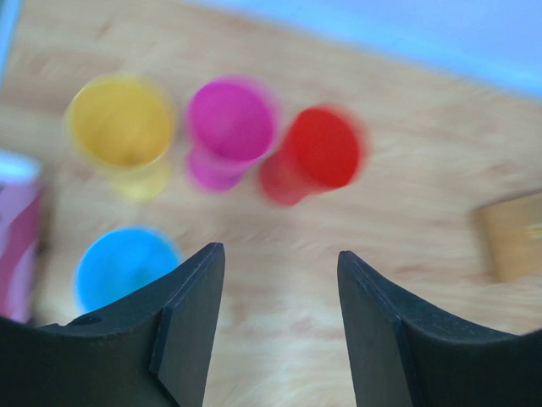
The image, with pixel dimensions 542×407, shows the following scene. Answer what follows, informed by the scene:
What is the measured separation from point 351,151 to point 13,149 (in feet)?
1.286

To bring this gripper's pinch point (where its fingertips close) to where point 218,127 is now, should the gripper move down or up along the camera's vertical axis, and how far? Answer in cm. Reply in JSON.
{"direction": "up", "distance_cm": 9.2}

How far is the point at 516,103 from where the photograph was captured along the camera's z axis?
26.40 inches

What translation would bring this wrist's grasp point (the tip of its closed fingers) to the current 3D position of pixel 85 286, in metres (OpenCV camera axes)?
(-0.151, 0.045, 0.142)

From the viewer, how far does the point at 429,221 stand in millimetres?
573

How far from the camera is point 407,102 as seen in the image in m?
0.602

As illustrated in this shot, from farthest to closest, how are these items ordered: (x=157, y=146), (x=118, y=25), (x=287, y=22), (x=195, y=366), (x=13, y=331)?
(x=287, y=22)
(x=118, y=25)
(x=157, y=146)
(x=195, y=366)
(x=13, y=331)

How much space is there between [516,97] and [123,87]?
0.696 m

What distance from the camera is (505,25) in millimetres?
546

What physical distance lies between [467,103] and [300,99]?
0.318 metres

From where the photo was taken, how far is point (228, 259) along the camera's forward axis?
48.0cm

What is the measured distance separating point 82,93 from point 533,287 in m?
0.715

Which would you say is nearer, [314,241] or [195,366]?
[195,366]

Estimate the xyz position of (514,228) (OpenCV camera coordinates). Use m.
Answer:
(0.406, 0.042, 0.592)

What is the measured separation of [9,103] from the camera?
445 millimetres

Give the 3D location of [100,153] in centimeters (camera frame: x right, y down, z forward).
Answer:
(-14.4, -4.2, 31.2)

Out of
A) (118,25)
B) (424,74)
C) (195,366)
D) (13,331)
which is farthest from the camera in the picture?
(424,74)

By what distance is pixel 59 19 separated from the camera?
47.9 cm

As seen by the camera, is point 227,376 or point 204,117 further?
point 227,376

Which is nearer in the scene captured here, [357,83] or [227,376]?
[227,376]

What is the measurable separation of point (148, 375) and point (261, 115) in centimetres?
30.9

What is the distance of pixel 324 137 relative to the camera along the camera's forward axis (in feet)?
1.191

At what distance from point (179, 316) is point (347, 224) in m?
0.468

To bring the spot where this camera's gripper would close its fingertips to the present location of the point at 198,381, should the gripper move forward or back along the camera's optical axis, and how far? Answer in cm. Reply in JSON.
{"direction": "back", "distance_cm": 4.1}

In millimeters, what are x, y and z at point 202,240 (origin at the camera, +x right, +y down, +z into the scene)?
(-88, 48, 475)

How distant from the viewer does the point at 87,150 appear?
0.304m

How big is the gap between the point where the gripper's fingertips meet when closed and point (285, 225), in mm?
360
